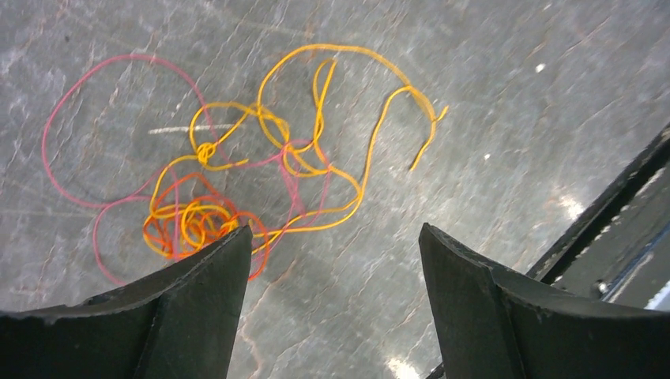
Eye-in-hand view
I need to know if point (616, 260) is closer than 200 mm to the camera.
nope

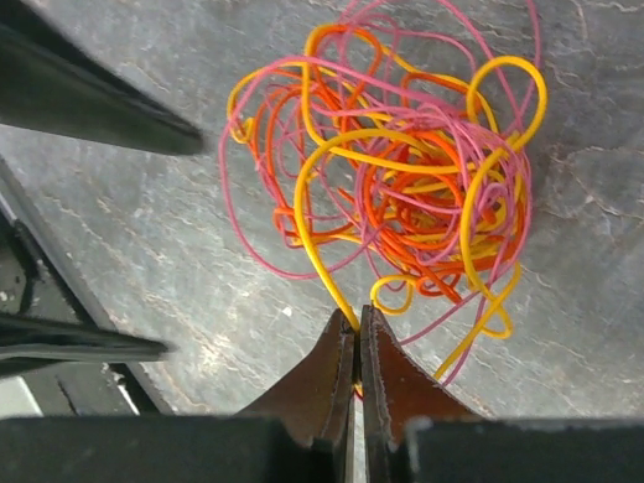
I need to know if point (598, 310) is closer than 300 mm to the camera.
yep

